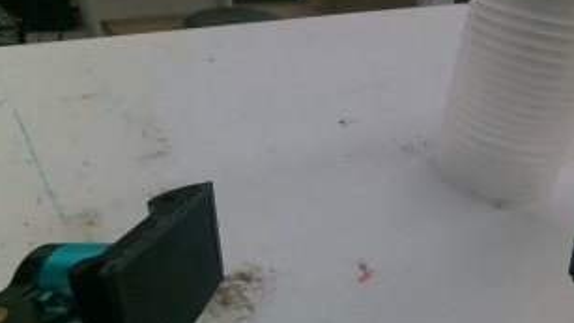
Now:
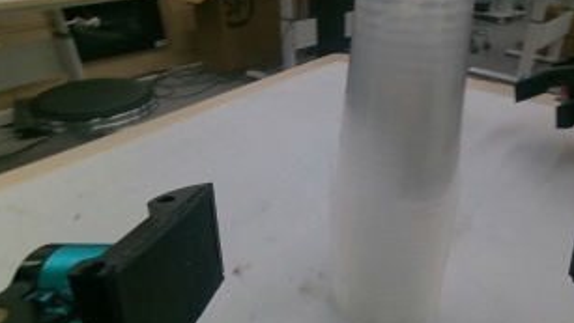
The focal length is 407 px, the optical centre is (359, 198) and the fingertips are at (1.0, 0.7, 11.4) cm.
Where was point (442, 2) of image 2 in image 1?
out of view
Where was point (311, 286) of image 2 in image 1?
[414, 149]
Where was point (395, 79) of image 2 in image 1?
out of view
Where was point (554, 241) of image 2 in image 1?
out of view
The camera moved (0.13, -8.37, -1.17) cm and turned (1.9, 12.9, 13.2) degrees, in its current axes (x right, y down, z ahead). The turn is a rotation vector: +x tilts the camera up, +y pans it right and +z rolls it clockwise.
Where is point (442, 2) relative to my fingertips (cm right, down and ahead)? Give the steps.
Same point in image 1: out of view, so can't triangulate
Estimated depth ≈ 15.9 cm
Right of the camera = (x − centre x) × depth / focal length = (442 − 359) × 15.9 / 407 = 3.2 cm
Down from the camera = (y − centre y) × depth / focal length = (2 − 198) × 15.9 / 407 = -7.7 cm
From the fingertips = (right, down, depth) − fingertips = (3.2, -7.7, 15.9) − (1.0, 0.7, 11.4) = (2.2, -8.4, 4.5) cm
Between the fingers? no
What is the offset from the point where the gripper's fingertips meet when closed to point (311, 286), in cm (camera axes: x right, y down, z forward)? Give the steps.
Same point in image 1: (414, 149)
Lens distortion: small
With the camera's turn undone = (414, 149) rotated by (-1.9, -12.9, -13.2) degrees = (312, 162)
Shift in y = 162 − 286 = -124 px
Pixels from centre = 162 − 198 = -36 px
Depth = (focal length × move down − pixels from centre × move ahead) / shift = (407 × (-8.37) − (-36) × (-1.17)) / (-124) = (-3406.59 − 42.12) / (-124) = -3448.71 / (-124) = 27.8 cm
Right of the camera = (x − centre x) × depth / focal length = (311 − 359) × 27.8 / 407 = -3.3 cm
Down from the camera = (y − centre y) × depth / focal length = (286 − 198) × 27.8 / 407 = 6.0 cm
From the fingertips = (right, down, depth) − fingertips = (-3.3, 6.0, 27.8) − (1.0, 0.7, 11.4) = (-4.3, 5.3, 16.4) cm
Between the fingers? no
